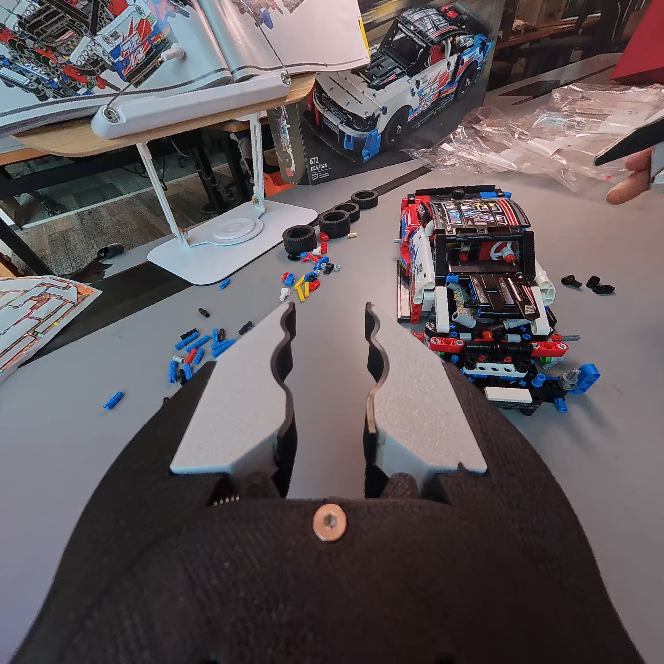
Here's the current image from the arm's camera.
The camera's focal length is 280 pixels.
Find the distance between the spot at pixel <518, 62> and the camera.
1176 millimetres.

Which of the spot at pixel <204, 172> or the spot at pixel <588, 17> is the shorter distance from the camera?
The spot at pixel <204, 172>.

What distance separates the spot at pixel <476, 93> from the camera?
538 millimetres.

